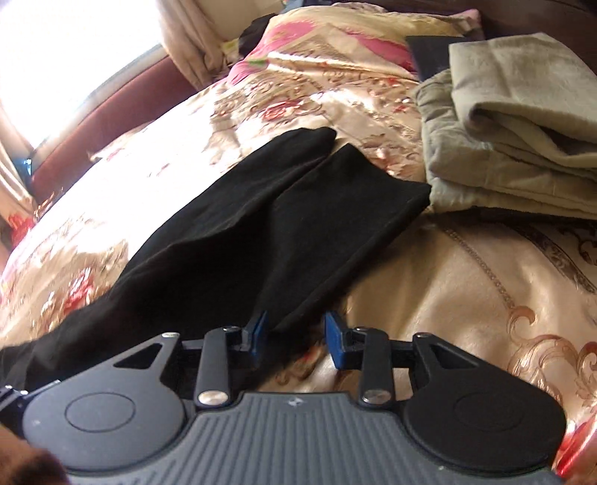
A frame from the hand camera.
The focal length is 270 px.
Input: Could you estimate how far the spot at (524, 167) is from the camera? Tell me briefly.
Output: 12.5 cm or so.
Input: Has the spot at (250, 26) got more than 300 cm of space between it and the camera? True or false?
Output: false
Input: What distance is the spot at (76, 169) from the camera at? Tell me briefly.
Output: The spot at (76, 169) sits about 159.3 cm away.
